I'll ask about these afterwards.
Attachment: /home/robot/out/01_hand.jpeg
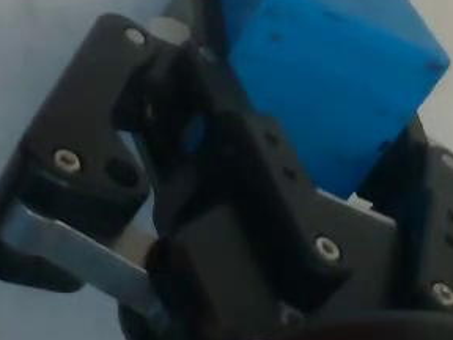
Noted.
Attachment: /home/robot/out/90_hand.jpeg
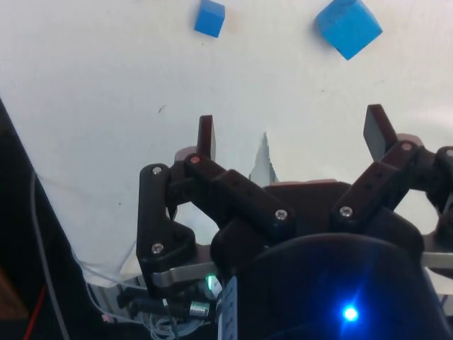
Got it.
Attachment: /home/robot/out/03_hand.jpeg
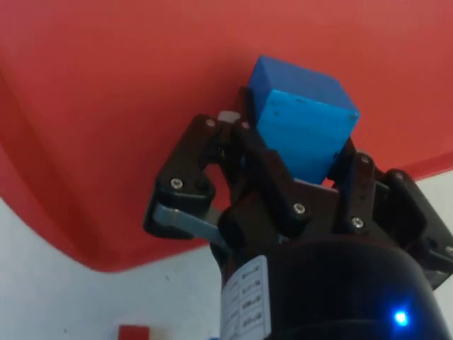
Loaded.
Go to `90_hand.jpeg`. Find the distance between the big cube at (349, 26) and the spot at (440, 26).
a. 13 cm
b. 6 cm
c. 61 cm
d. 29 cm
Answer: a.
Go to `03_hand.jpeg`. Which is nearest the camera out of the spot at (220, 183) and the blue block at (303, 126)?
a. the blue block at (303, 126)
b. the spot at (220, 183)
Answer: a.
